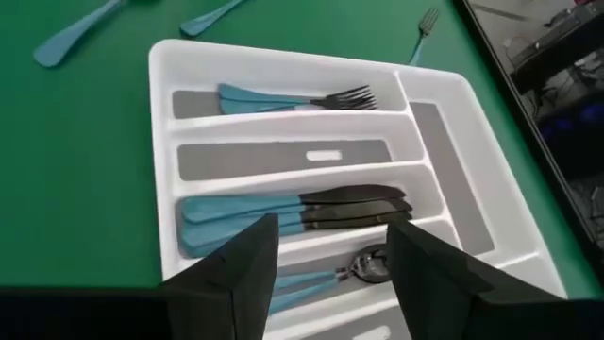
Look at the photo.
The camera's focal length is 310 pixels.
- Quick one: is the teal handle seen at (51, 52) leftward of the tool tip? True or false?
- true
- right of the claw: the white tray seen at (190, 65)? True or false?
- false
- Must the jaws be moved left so they line up with the fork seen at (242, 100)? True or false?
- true
- Estimate how far from the lens the fork seen at (242, 100) is. Use centimetres.
- approximately 30.1 cm
- Give me the range from the camera to the white tray. Use centimetres.
- approximately 26.7 cm
